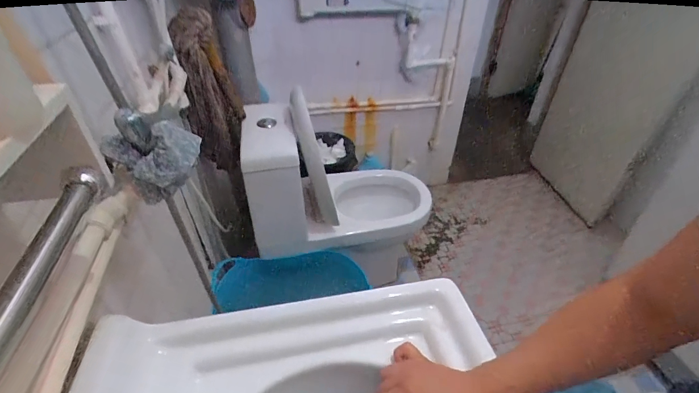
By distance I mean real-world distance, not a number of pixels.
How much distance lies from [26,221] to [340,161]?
52.04 inches

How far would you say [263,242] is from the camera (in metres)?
1.109

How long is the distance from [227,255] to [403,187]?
75.7 cm

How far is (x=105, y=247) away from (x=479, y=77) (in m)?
2.014

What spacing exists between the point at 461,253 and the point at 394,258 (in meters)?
0.353

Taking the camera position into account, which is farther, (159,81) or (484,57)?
(484,57)

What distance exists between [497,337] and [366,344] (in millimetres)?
1050

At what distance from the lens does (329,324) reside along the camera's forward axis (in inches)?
18.36

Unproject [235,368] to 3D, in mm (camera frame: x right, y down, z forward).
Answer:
(-141, 214, 427)

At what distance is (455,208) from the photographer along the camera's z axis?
1.990 metres

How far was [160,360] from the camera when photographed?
0.411 meters

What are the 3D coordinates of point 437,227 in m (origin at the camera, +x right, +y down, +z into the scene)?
(0.448, 0.158, 1.762)

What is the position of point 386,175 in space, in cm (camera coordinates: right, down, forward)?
(15.3, -8.5, 141.9)

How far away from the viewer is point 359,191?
4.744ft

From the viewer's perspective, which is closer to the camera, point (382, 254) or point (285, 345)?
point (285, 345)

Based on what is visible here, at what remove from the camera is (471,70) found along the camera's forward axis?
180.0cm

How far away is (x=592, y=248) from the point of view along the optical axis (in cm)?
164.7

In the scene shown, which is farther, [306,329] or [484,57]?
[484,57]

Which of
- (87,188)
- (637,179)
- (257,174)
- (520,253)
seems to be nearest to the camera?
(87,188)

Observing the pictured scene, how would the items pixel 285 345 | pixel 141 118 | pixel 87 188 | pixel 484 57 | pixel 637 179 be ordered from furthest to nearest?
pixel 484 57, pixel 637 179, pixel 285 345, pixel 141 118, pixel 87 188

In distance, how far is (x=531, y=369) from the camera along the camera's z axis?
1.178 feet

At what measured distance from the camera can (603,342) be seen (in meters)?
0.344

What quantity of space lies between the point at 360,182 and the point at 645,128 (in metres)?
1.216
